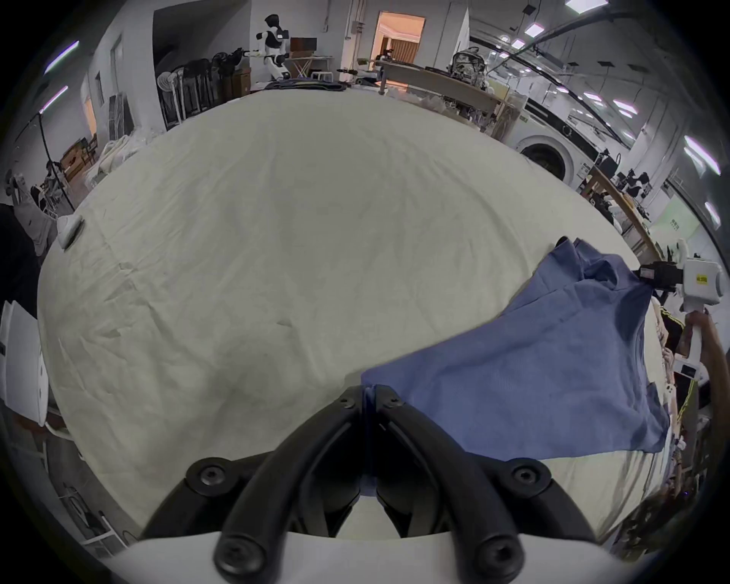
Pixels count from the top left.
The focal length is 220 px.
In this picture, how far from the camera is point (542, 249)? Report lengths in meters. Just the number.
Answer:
0.256
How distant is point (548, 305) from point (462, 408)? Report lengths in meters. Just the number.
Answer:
0.169
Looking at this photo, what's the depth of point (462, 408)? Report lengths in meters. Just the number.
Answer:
0.138
